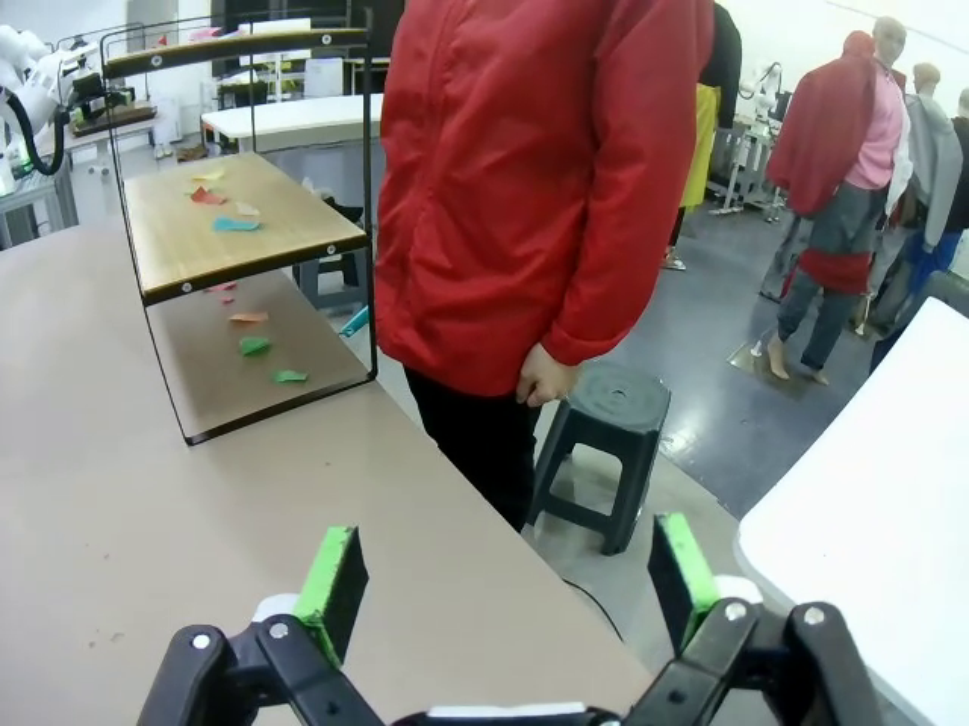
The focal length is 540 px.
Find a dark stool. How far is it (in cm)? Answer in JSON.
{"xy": [613, 415], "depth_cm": 125.7}
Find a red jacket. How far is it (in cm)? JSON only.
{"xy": [536, 127], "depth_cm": 56.0}
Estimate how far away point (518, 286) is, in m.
0.67
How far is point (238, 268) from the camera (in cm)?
40.9
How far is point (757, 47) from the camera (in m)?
4.34
